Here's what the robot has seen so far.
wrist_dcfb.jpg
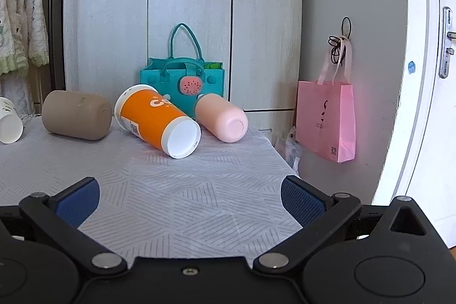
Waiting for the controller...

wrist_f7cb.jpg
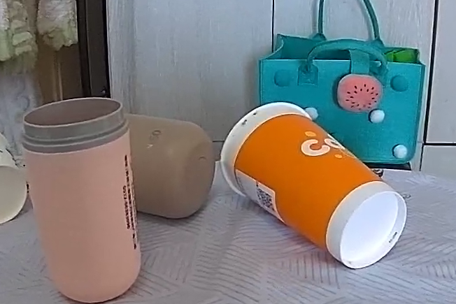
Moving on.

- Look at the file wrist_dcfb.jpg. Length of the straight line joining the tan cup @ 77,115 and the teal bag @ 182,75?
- 59.1 centimetres.
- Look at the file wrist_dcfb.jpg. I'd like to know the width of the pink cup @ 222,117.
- 5.9 centimetres.
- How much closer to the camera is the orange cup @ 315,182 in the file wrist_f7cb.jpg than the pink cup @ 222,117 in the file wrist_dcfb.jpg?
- 9.3 centimetres.
